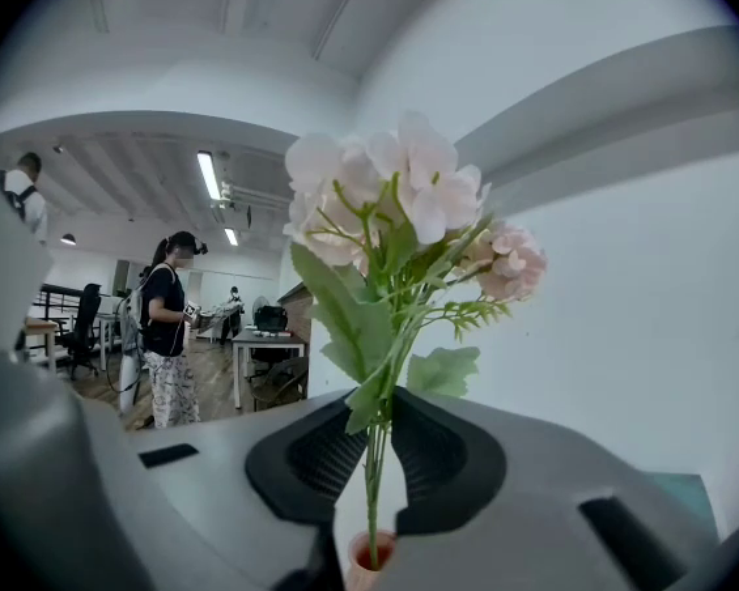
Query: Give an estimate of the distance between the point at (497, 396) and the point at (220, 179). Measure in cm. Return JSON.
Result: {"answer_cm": 383.7}
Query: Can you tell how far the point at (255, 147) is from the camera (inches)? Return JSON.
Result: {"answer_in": 41.4}
